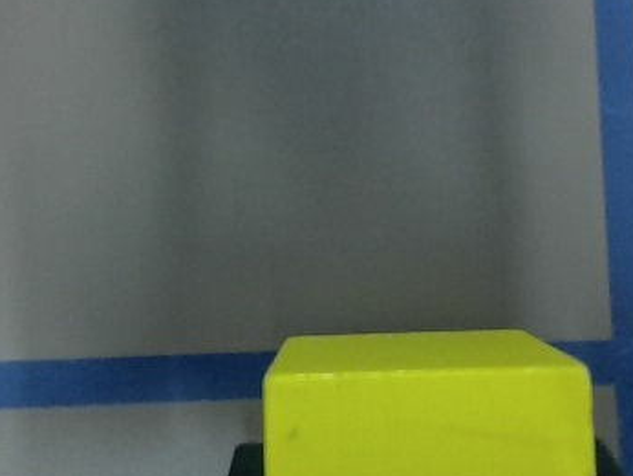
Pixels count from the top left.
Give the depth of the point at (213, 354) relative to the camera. 0.188 m
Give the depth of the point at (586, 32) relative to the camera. 0.191 m
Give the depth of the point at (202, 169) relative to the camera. 0.189 m
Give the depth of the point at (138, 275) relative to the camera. 0.188 m
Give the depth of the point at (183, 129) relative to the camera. 0.189 m
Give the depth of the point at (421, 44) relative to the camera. 0.190 m
